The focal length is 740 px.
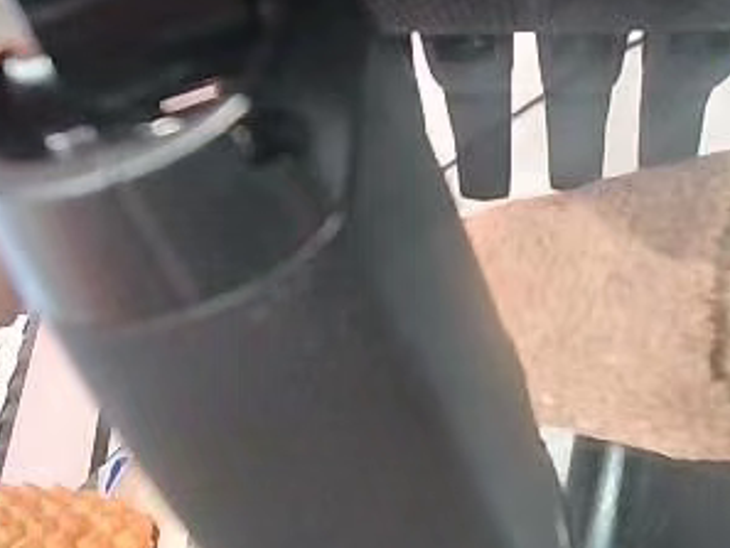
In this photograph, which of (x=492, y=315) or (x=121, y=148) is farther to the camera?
(x=492, y=315)

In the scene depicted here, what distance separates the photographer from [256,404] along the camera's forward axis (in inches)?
2.65

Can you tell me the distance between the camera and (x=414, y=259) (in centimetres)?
6.8

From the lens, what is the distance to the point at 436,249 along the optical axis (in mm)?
72

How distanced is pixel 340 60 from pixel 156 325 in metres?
0.026

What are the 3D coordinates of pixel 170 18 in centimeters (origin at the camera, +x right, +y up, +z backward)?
(-1.4, 1.9, -5.8)

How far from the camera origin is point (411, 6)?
68mm

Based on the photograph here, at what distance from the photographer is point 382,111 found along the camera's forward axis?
65 millimetres

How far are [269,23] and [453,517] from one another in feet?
0.161

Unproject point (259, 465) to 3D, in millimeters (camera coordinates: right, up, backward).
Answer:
(-9, -17, -71)

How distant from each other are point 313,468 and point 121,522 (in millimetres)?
436

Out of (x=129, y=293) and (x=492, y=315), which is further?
(x=492, y=315)

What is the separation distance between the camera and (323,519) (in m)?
0.074

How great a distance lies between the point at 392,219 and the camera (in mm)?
65

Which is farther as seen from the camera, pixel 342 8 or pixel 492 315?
pixel 492 315

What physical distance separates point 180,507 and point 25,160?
0.035 metres

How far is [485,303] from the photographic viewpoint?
81 mm

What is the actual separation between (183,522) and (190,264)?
31mm

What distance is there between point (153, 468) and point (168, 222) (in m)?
0.026

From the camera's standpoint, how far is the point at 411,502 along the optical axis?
0.240 feet

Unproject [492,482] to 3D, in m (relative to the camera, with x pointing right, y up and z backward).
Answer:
(0.013, -0.021, -0.075)
